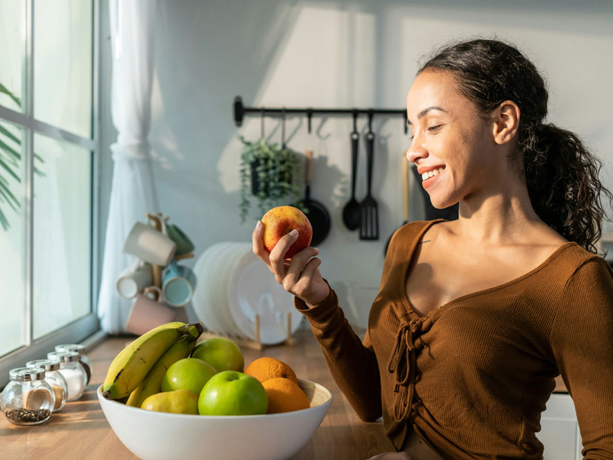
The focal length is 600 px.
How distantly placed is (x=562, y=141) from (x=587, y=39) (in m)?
1.51

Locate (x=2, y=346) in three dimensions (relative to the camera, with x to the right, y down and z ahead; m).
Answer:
(-0.73, 0.28, 1.39)

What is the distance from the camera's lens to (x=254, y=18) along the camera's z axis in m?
2.26

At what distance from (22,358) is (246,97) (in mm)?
1262

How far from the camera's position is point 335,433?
1.03 m

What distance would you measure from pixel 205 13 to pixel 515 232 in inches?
65.5

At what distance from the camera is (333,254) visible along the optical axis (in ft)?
7.53

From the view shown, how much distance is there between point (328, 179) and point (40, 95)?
1.07 m

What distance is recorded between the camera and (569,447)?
5.72ft

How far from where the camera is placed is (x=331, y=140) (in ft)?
7.50

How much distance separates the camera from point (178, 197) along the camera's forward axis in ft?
7.41

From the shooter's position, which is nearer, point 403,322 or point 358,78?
point 403,322

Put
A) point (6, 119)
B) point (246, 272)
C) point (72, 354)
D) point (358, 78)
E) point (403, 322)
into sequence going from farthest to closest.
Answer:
point (358, 78) → point (246, 272) → point (6, 119) → point (72, 354) → point (403, 322)

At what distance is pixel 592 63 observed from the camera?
2301 mm

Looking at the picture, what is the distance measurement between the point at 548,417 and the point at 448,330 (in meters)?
1.03

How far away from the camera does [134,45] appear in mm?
2005

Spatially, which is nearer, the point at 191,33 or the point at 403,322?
the point at 403,322

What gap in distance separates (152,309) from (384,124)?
3.69 ft

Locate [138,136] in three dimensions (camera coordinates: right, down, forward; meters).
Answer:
(-0.58, -0.32, 2.03)

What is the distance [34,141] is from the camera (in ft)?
5.22

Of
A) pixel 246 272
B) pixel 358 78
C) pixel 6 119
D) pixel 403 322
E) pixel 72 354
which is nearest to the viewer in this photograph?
pixel 403 322

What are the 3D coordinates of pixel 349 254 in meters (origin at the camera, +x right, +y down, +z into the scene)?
(0.16, 0.10, 2.30)
